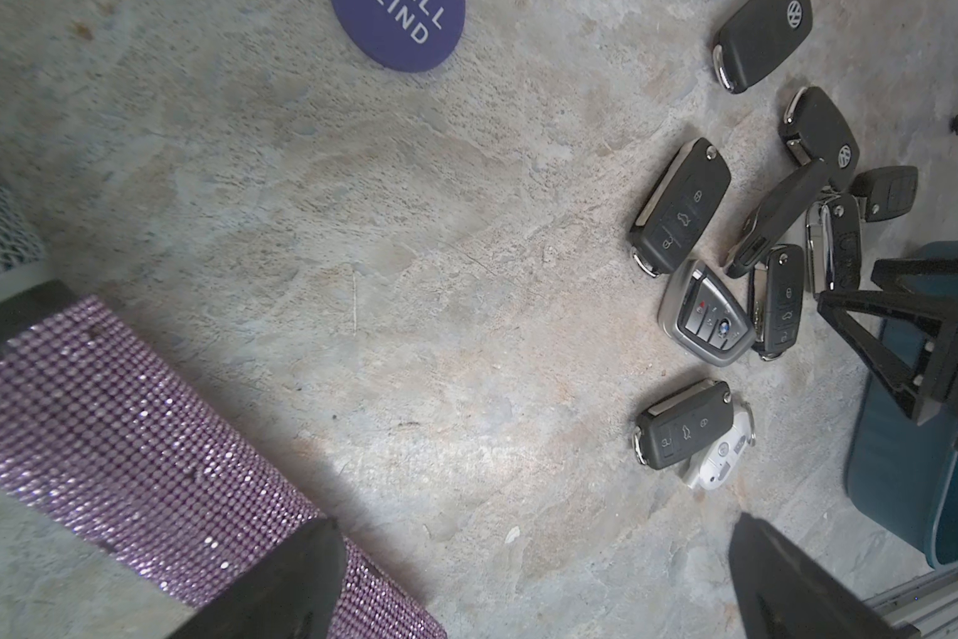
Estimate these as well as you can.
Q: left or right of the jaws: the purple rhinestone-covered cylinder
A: Left
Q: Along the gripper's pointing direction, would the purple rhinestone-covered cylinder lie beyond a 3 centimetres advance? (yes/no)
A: No
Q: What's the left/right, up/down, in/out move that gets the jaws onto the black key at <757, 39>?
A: Right 10.9 centimetres; up 9.9 centimetres; forward 18.0 centimetres
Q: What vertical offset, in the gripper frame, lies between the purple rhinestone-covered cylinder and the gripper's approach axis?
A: Up 1.6 centimetres
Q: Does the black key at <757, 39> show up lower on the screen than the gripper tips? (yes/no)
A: No
